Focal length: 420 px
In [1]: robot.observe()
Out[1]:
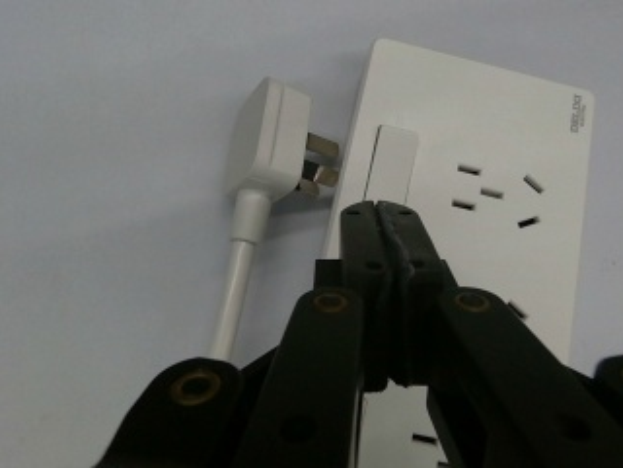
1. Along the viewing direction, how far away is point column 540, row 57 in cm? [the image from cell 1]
17.7 centimetres
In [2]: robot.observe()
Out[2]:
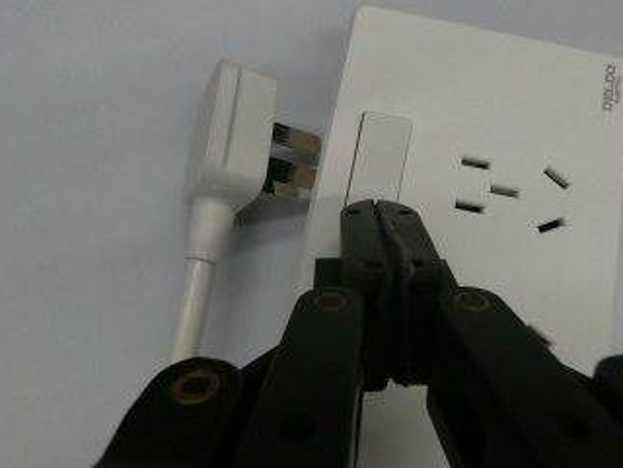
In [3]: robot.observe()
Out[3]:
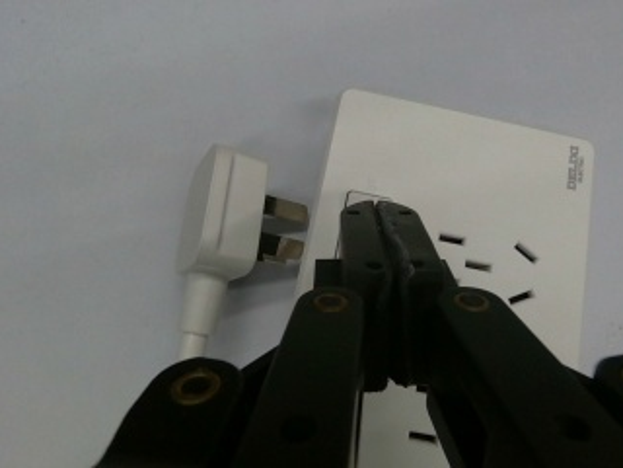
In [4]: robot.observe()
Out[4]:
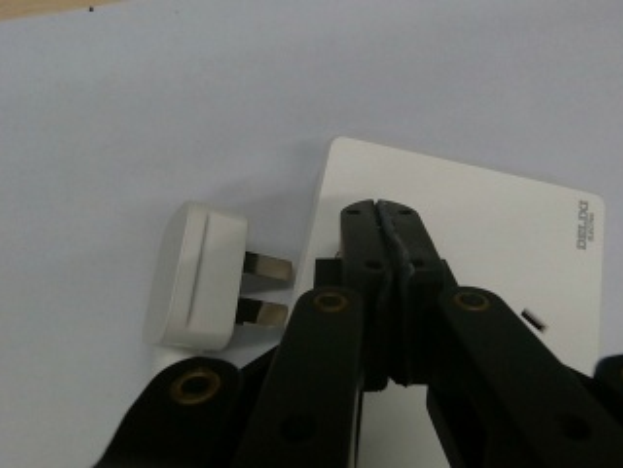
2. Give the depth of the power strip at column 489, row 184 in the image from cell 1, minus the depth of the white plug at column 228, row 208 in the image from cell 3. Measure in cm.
2.4 centimetres
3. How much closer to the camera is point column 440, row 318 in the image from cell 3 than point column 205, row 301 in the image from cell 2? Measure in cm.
4.2 centimetres
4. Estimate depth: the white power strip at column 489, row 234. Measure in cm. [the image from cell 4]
11.7 centimetres
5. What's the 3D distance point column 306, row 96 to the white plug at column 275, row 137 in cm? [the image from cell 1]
2.0 centimetres
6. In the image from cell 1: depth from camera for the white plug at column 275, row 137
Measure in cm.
13.2 centimetres
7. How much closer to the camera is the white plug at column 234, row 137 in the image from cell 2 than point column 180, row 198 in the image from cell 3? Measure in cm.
4.5 centimetres
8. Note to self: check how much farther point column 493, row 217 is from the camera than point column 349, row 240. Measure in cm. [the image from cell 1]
4.9 centimetres
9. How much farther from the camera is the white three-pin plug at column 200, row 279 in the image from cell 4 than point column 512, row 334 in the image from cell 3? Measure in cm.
3.8 centimetres
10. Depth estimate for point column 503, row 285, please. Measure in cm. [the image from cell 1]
13.4 centimetres
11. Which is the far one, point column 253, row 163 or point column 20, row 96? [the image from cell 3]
point column 20, row 96
